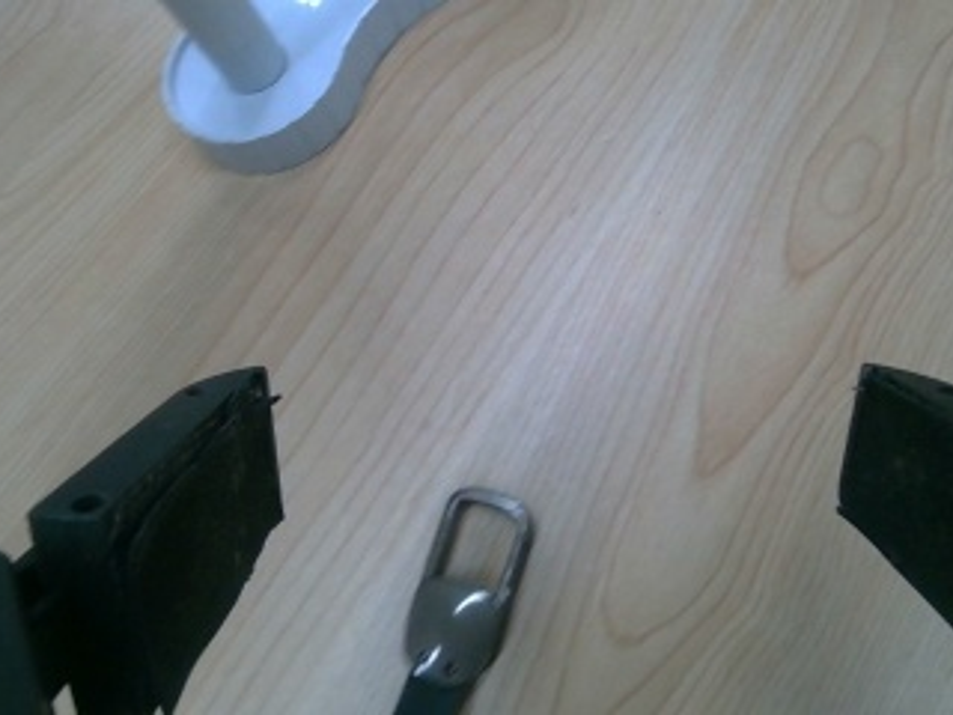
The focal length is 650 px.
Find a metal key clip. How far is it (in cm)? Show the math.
Location: (460, 612)
Opposite edges: (424, 575), (509, 601)
Apparent span = √((509 - 424)² + (601 - 575)²) = 89 px
Real span ≈ 2.1 cm
Depth = focal length × real span / apparent span = 650 × 2.1 / 89 = 15.3 cm
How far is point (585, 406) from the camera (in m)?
0.161
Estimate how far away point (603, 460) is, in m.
0.156
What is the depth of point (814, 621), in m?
0.139
